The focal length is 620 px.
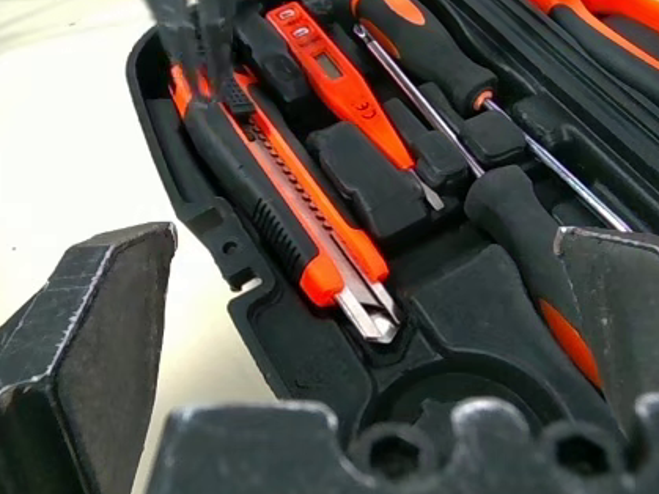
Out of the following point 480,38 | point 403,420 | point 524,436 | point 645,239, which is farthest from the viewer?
point 480,38

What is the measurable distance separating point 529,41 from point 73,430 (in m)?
0.226

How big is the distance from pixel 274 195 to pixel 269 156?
0.021 meters

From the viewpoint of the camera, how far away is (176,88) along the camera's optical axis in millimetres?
246

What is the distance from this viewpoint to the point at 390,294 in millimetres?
200

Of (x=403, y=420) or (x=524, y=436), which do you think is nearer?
(x=524, y=436)

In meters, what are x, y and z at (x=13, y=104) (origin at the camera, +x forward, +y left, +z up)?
(0.285, 0.146, 0.066)

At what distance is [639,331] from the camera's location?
0.079 m

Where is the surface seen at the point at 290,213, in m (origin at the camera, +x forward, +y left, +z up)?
(0.209, 0.013, 0.012)

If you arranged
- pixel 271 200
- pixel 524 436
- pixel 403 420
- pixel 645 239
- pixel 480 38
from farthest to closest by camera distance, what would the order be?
pixel 480 38
pixel 271 200
pixel 403 420
pixel 645 239
pixel 524 436

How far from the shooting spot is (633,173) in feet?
0.674

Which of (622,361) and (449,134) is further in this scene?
(449,134)

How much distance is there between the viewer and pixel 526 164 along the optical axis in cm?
22.0

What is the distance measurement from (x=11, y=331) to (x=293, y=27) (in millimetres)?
223

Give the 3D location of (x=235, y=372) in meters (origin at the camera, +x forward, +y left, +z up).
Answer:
(0.208, 0.031, -0.041)

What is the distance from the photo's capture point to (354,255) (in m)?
0.204

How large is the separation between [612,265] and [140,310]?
63 millimetres

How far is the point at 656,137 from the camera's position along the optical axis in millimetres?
206

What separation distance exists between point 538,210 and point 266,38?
13.4 cm

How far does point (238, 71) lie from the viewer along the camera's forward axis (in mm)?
260

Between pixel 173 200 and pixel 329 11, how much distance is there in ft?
0.379

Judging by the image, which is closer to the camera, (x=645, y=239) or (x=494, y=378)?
(x=645, y=239)

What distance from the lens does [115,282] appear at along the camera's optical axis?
0.074 metres
